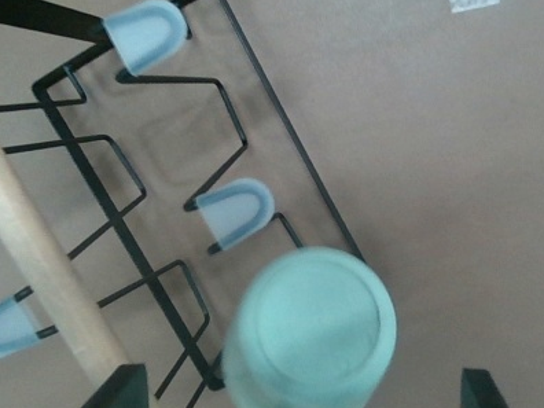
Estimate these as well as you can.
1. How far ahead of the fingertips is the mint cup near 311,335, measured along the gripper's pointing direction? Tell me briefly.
Around 2 in to go.
